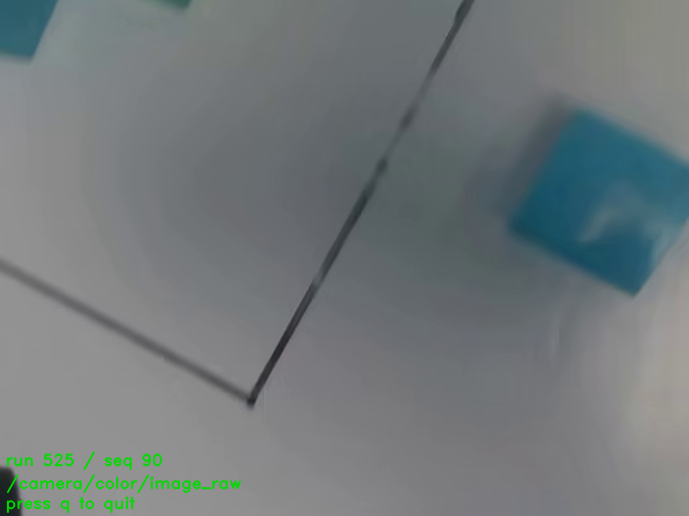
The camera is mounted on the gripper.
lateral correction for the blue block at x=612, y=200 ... right
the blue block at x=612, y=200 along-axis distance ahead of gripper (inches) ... 5.4
